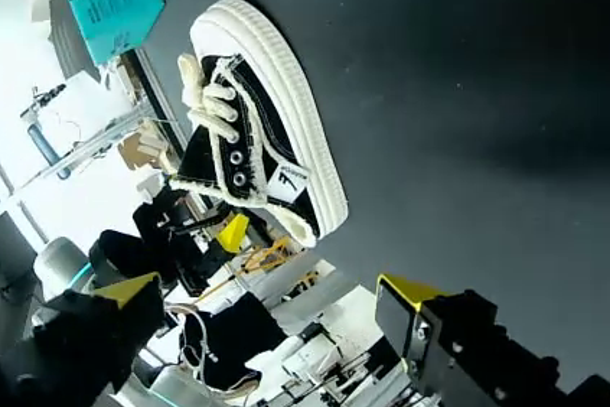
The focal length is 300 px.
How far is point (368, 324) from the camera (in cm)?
277.8
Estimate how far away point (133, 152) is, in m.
1.762
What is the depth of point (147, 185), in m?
3.521
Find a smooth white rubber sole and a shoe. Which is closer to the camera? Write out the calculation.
Smooth white rubber sole: pixel (255, 39), depth ≈ 23.4 cm
Shoe: pixel (255, 155), depth ≈ 25.9 cm
Comparison: 23.4 < 25.9
Answer: smooth white rubber sole
